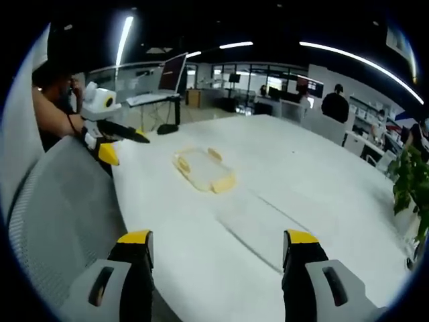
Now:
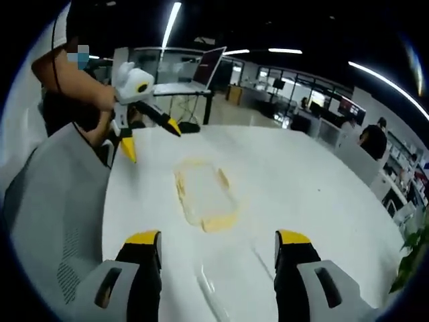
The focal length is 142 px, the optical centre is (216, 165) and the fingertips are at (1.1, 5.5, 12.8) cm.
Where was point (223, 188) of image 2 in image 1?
[217, 162]
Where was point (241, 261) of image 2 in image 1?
[253, 207]
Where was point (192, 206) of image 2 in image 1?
[197, 179]
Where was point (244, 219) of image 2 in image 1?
[242, 179]
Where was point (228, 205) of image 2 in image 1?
[226, 173]
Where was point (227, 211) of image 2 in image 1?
[227, 177]
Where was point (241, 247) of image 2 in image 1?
[248, 198]
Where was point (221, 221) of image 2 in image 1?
[226, 184]
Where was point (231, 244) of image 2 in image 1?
[240, 197]
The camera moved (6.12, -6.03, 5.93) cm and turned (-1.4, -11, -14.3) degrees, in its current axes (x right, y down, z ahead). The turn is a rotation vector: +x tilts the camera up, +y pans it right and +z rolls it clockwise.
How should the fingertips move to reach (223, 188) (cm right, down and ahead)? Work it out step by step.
Same point in image 1: (217, 162)
Lens distortion: small
Corrected for the turn = (217, 162) rotated by (1.4, 11, 14.3) degrees = (246, 162)
Disparity in y = 162 - 188 = -26 px
Pixels from centre = 162 - 165 = -3 px
Depth = (focal length * move down - pixels from centre * move ahead) / disparity = (142 * (-6.03) - (-3) * 5.93) / (-26) = (-856.26 - (-17.79)) / (-26) = -838.47 / (-26) = 32.2 cm
Right of the camera ≈ 1.6 cm
Down from the camera ≈ 5.4 cm
From the fingertips = (right, down, depth) - fingertips = (1.6, 5.4, 32.2) - (1.1, 5.5, 12.8) = (0.5, -0.1, 19.4) cm
Between the fingers? no
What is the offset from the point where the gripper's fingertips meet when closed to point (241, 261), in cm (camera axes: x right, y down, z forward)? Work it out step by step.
Same point in image 1: (253, 207)
Lens distortion: too large to triangulate
Depth by eye ≈ 19.1 cm
Right of the camera ≈ 4.1 cm
Down from the camera ≈ 15.8 cm
From the fingertips = (right, down, depth) - fingertips = (4.1, 15.8, 19.1) - (1.1, 5.5, 12.8) = (3.0, 10.3, 6.3) cm
Between the fingers? no
